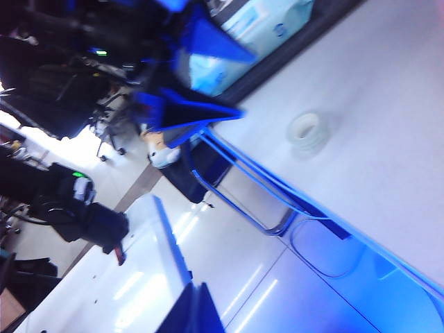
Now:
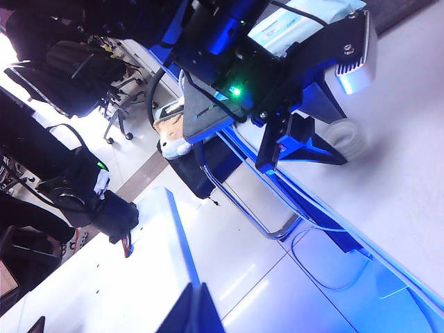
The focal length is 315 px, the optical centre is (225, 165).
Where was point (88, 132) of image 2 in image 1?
[81, 152]
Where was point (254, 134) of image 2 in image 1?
[230, 132]
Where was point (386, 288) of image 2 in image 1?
[382, 270]
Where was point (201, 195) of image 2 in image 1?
[196, 200]
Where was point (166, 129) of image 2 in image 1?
[153, 139]
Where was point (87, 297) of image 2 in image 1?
[86, 308]
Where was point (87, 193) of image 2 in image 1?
[74, 204]
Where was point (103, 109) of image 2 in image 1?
[93, 127]
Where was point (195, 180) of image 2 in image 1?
[187, 185]
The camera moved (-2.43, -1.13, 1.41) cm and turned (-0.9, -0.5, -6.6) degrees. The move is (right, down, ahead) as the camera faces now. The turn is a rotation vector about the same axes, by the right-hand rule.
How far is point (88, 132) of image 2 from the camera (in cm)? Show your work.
Match in image 1: (81, 152)
Lens distortion: small
Without the rotation = (81, 152) rotated by (0.9, 0.5, 6.6) degrees = (87, 131)
Parallax in x = 87 − 88 = -1 px, too small to triangulate
Depth by eye ≈ 330.8 cm
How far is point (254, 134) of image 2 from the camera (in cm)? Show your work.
Match in image 1: (230, 132)
Lens distortion: small
Without the rotation = (230, 132) rotated by (0.9, 0.5, 6.6) degrees = (237, 128)
Parallax in x = 237 − 254 = -17 px
Pixels from centre = 237 − 225 = 12 px
Depth = (focal length × move right − pixels from centre × move ahead) / parallax = (315 × (-2.43) − 12 × 1.41) / (-17) = (-765.45 − 16.92) / (-17) = -782.37 / (-17) = 46.0 cm
